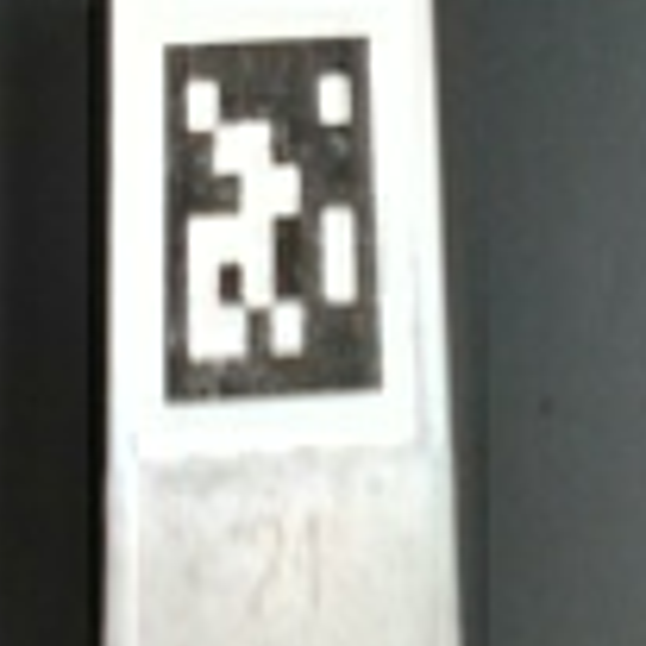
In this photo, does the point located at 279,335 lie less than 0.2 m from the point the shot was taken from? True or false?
True
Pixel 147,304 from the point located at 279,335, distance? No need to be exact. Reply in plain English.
Measured in 3D, the distance from pixel 147,304 to the point located at 279,335 is 0.01 m.
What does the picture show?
A blurry close-up of a pale strip-shaped object bearing a black and white square-patterned marker.
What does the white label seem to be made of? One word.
Paper
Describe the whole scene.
A pale, upright object fills the middle of the view, with a black and white blocky marker on a white label near the top. Below the label is a greyish surface with faint handwritten-looking marks that resemble a number. The background is dark, nearly black on the left and dark grey on the right.
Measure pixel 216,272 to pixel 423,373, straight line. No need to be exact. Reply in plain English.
The estimated distance from pixel 423,373 to pixel 216,272 is 0.02 m.
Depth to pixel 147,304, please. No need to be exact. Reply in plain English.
In camera coordinates, pixel 147,304 has a depth of 0.09 m.
